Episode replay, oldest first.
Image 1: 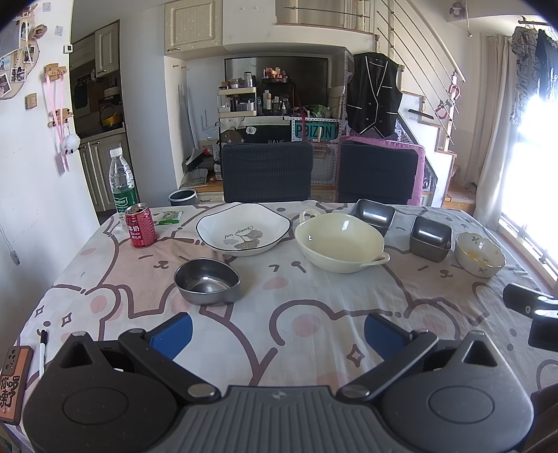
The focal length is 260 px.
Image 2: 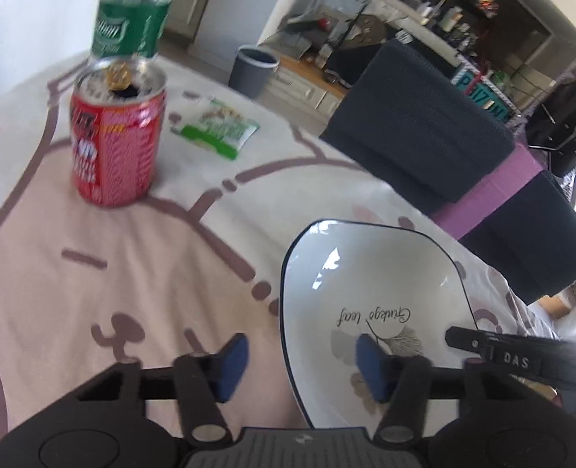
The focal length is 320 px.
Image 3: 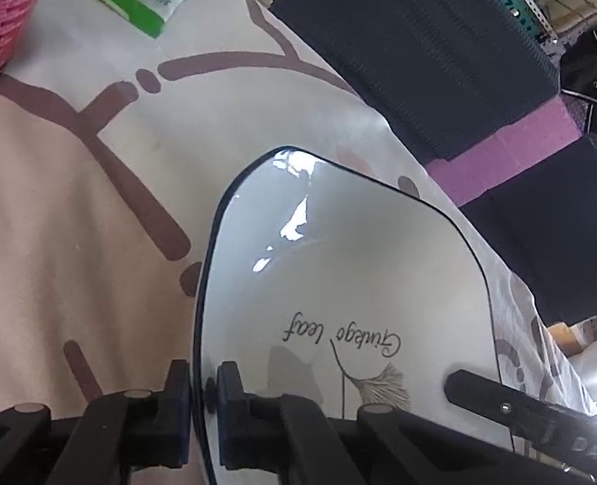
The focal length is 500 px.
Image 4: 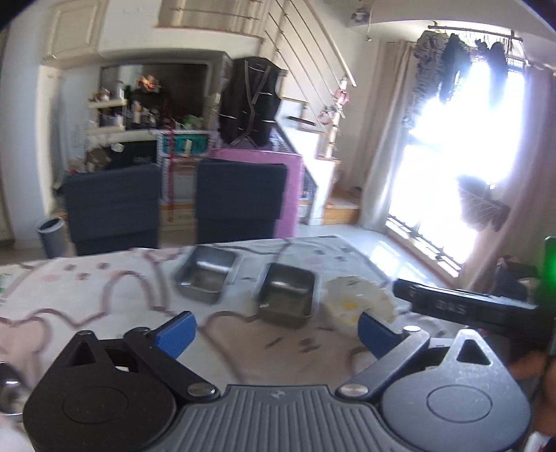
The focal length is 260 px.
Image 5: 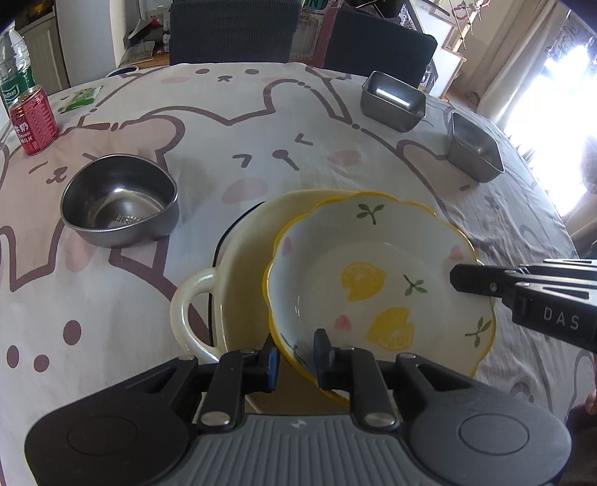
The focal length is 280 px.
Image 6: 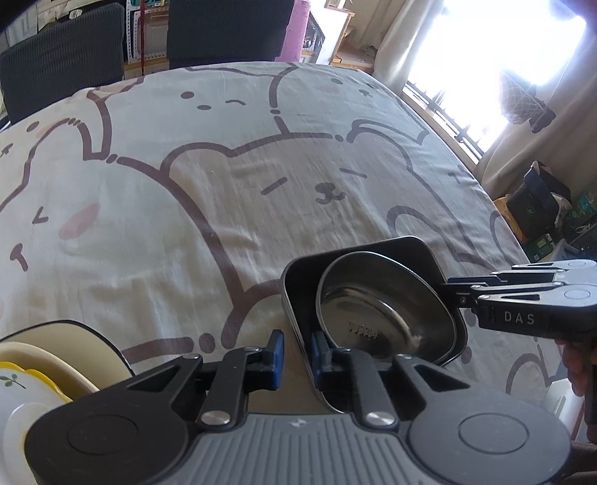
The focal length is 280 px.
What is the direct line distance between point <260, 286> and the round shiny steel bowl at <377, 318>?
About 92 mm.
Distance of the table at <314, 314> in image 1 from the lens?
About 398 mm.
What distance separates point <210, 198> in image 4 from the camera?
About 1024 mm.
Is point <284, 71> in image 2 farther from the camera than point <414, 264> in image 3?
Yes.
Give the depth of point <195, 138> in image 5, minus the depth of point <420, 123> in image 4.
-1343 mm.
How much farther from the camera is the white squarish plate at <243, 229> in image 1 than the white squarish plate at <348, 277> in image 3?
388 mm.
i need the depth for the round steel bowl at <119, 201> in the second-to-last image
About 221 mm.
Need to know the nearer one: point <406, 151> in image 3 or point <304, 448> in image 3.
Point <304, 448> in image 3.
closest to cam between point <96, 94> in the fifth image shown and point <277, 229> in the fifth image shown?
Point <277, 229> in the fifth image shown.
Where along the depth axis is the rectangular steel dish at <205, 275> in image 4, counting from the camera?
About 532 mm.
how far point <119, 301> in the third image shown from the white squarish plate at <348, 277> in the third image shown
About 96 mm.
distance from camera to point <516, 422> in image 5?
About 48 mm.
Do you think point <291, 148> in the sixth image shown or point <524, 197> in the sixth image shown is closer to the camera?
Point <291, 148> in the sixth image shown.
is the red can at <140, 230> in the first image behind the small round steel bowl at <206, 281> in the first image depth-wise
Yes.
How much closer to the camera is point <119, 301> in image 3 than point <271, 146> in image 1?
838 mm.
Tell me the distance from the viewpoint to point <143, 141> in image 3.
About 192 mm.
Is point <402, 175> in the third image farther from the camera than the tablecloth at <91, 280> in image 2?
Yes.
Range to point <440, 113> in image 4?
About 1451 mm.
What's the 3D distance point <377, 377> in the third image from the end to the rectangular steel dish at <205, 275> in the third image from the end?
About 499 mm.
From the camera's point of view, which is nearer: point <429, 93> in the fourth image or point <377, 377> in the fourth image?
Point <377, 377> in the fourth image.
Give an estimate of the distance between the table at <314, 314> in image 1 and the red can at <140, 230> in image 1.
About 409 mm.
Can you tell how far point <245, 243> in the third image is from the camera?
About 179 mm.
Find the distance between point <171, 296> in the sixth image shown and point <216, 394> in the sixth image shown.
About 146 mm.
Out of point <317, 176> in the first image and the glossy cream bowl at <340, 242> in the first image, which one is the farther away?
Point <317, 176> in the first image.
